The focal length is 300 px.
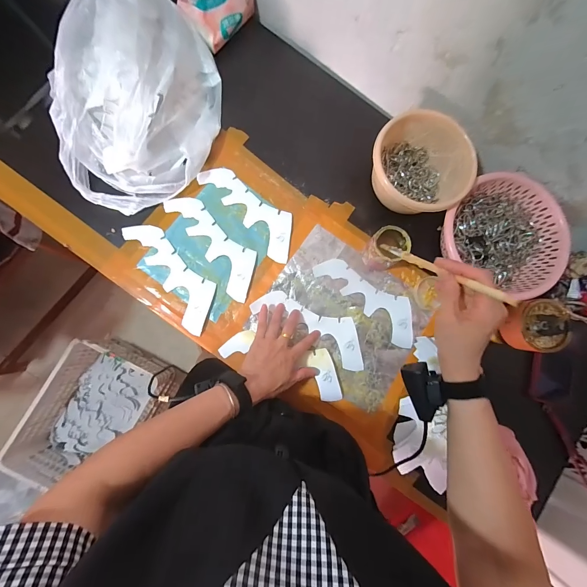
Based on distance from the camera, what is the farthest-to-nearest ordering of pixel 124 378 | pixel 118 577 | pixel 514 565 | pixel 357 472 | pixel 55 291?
pixel 55 291 > pixel 124 378 > pixel 357 472 > pixel 514 565 > pixel 118 577

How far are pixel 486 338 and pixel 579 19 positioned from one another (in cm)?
39.2

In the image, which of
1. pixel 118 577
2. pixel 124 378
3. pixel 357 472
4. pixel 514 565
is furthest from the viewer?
pixel 124 378

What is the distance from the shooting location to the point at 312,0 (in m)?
0.516

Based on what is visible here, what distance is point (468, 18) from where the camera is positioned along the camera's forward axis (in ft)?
1.345

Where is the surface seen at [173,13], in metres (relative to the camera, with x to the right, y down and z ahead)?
(-0.209, -0.487, 0.516)

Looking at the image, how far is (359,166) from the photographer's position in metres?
0.678

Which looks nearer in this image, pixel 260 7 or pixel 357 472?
pixel 357 472

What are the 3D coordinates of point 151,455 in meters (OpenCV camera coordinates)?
(-0.139, 0.159, 0.291)

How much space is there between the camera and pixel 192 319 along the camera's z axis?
51.9 centimetres

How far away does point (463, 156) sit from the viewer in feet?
1.687

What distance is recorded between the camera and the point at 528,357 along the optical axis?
57.4cm

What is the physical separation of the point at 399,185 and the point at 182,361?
94.3 centimetres

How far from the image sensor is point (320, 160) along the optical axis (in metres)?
0.694

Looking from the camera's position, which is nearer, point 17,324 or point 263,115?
point 263,115

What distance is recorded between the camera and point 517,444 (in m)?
0.537

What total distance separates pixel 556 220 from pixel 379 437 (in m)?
0.497

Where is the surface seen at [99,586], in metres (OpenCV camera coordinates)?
(-0.109, 0.165, 0.167)

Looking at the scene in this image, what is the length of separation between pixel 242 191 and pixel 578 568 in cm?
95.9

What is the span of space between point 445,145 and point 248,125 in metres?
0.401

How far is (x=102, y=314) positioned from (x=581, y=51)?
143.7cm

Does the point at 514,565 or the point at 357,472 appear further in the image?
the point at 357,472

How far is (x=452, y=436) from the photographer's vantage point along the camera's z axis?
362 mm
